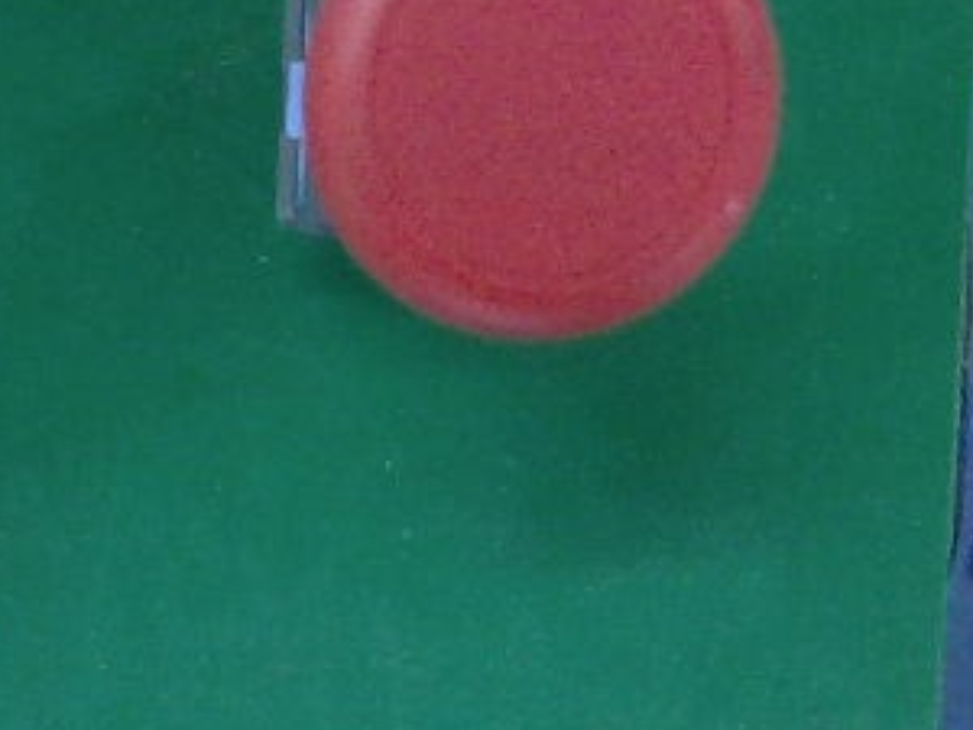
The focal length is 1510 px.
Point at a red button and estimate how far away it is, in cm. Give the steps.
Pixel: (543, 47)
Edge pixels: (306, 94), (780, 94)
Size in pixels = 780 - 306 = 474 px
Real size ~ 4.9 cm
Distance = focal length * real size / size in pixels = 1510 * 4.9 / 474 = 15.6 cm
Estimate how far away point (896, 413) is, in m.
0.195
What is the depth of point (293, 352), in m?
0.191
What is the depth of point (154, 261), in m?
0.188
